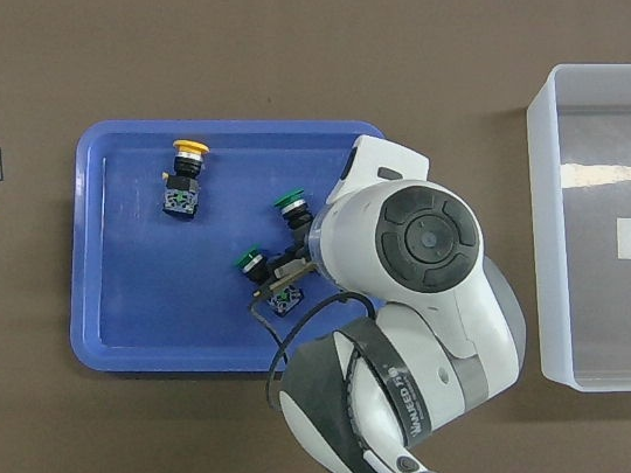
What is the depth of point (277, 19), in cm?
92.3
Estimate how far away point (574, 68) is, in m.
0.89
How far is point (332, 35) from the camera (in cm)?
91.9
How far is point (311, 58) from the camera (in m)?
0.91
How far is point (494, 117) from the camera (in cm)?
90.0
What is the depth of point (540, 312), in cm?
86.6
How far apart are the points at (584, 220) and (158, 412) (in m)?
0.51
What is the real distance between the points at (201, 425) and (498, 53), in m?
0.54
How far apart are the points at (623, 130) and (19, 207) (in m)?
0.68
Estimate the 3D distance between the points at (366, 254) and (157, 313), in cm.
38.3
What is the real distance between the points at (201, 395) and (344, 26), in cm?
44.8
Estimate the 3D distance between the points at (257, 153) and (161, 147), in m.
0.11
